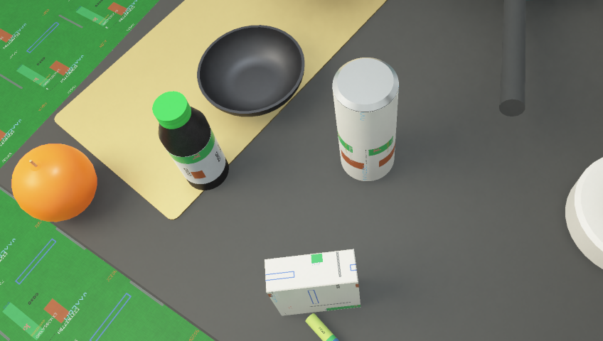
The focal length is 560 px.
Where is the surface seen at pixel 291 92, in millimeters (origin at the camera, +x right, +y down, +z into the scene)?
(-10, -79, 571)

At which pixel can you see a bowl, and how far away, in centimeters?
(251, 70), 62.7 centimeters

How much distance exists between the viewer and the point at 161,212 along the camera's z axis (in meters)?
0.564

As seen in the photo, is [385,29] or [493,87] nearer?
[493,87]

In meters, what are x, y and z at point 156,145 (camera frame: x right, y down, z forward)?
(-0.155, -0.026, 0.601)

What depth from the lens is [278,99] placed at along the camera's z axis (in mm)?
601

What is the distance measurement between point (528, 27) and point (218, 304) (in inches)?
17.38

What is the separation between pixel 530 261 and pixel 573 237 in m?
0.043

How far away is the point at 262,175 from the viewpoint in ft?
1.877

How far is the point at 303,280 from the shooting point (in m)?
0.433

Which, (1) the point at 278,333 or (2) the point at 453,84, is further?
(2) the point at 453,84

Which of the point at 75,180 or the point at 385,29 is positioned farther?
the point at 385,29

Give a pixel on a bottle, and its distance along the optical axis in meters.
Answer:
(190,141), 0.492 meters

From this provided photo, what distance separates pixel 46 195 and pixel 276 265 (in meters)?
0.236

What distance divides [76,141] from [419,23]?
405 millimetres

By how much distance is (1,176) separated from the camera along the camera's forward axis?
609mm

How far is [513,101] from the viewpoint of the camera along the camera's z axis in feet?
1.619

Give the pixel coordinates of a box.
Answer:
(313, 282)

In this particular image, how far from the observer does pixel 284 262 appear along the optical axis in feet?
1.449

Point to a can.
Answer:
[366, 117]

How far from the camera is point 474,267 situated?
505 millimetres
